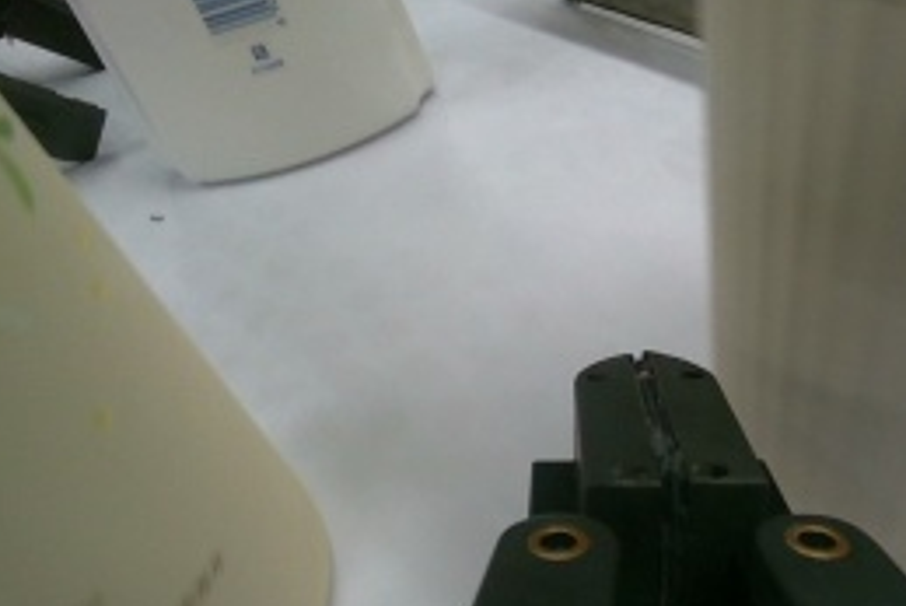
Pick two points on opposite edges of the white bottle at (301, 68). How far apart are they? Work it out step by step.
Actual size ≈ 10.1 cm
Opposite edges: (113, 68), (428, 68)
Apparent size = 428 − 113 = 315 px
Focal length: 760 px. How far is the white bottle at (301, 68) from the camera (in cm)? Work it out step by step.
Depth = focal length × actual size ÷ apparent size = 760 × 10.1 ÷ 315 = 24.4 cm
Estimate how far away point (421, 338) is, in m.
0.20
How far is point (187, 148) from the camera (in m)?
0.26
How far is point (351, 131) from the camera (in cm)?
26.5
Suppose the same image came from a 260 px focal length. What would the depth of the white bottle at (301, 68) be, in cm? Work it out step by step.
Depth = focal length × actual size ÷ apparent size = 260 × 10.1 ÷ 315 = 8.3 cm
